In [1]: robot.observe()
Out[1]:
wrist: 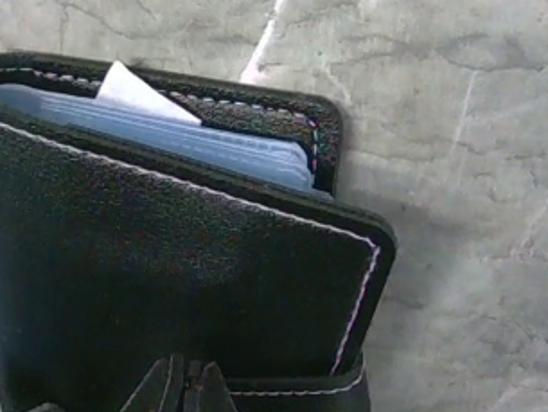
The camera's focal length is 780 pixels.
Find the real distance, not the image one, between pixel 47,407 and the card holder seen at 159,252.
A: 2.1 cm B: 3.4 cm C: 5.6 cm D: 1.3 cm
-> C
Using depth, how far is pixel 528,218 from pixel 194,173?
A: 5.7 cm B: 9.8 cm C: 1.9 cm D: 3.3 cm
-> A
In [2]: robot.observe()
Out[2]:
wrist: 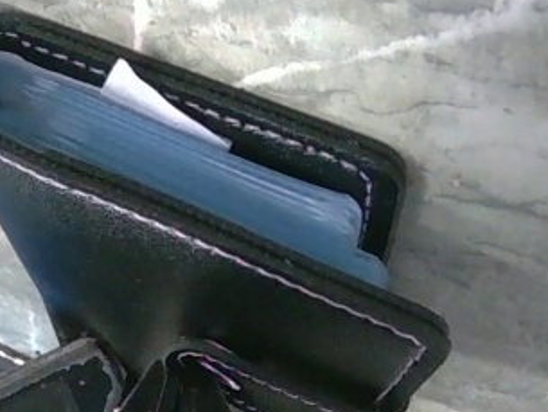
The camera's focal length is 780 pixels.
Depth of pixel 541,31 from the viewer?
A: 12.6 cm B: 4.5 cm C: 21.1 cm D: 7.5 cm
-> D
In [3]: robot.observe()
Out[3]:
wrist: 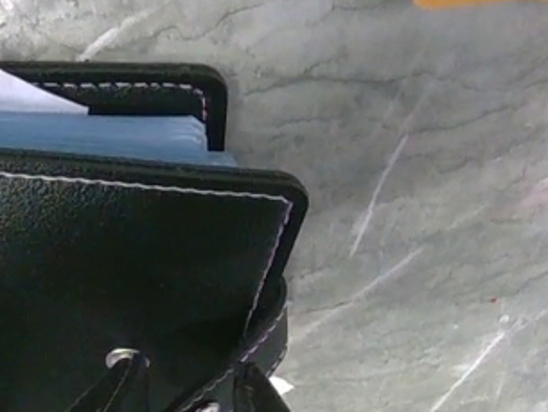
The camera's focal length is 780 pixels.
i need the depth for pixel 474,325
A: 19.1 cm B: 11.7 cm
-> A
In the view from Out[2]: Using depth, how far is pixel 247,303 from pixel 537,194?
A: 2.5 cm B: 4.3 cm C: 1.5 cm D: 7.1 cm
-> B
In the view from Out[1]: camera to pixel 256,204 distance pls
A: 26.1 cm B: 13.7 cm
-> B
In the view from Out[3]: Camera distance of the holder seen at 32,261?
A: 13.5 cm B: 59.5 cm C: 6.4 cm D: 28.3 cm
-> A
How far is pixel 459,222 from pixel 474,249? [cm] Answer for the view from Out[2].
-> 0.5 cm
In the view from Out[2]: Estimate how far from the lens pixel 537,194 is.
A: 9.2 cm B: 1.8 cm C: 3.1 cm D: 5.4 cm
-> A
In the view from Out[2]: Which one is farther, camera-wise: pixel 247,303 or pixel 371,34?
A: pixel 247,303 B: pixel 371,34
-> A
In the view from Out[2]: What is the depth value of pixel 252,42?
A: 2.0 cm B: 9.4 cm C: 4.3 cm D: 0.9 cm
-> B
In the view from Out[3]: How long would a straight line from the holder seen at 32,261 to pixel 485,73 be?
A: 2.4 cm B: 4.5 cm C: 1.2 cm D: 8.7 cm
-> D
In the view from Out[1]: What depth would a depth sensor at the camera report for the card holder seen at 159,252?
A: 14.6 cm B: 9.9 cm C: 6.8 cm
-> A
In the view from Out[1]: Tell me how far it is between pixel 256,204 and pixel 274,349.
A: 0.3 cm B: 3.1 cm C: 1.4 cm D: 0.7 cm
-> B
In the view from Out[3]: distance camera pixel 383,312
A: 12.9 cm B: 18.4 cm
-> B
